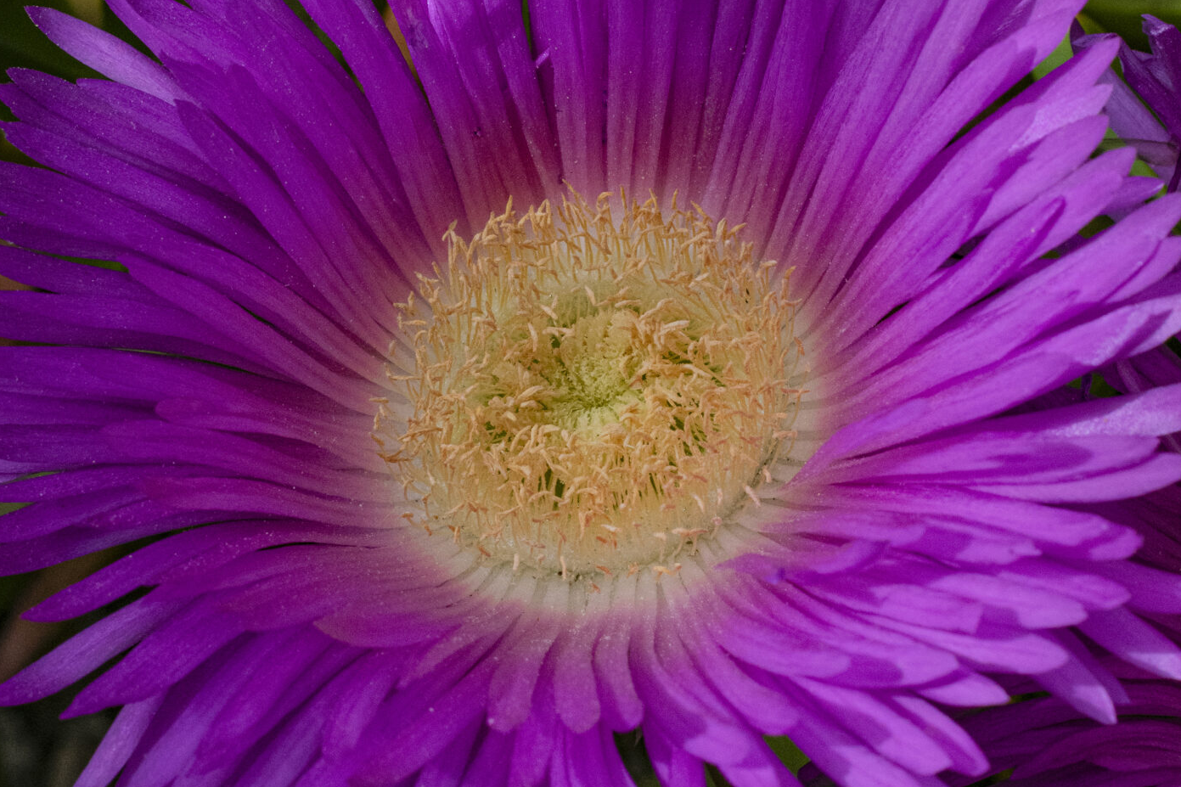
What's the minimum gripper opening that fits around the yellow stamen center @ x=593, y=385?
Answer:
2.9 cm
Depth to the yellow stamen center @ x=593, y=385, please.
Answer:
23.0 cm
